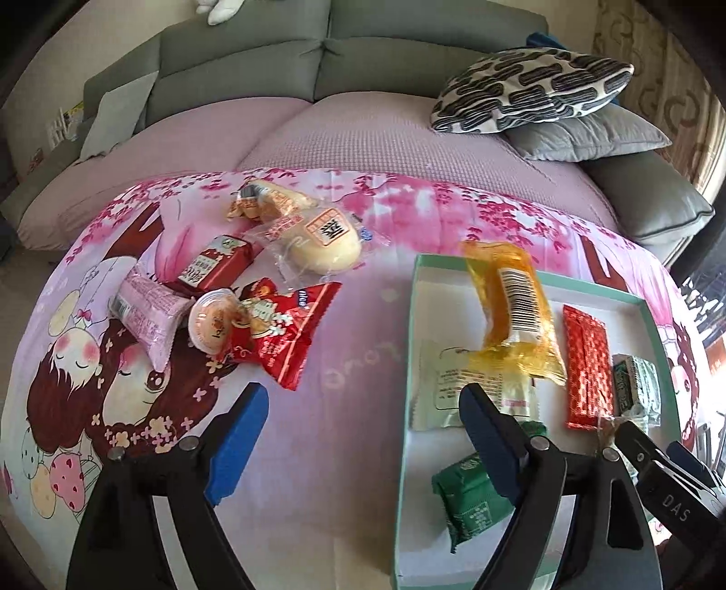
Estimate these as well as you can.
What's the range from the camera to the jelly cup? roughly 185 mm
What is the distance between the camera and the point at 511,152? roughly 389 mm
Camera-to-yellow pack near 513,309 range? roughly 148 mm
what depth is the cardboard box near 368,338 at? I don't see a cardboard box.
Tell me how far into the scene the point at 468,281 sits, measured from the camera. roughly 226 mm
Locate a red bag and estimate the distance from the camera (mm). 282,336, 161 mm
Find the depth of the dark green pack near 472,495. roughly 115 mm
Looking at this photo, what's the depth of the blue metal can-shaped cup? I can't see the blue metal can-shaped cup here.
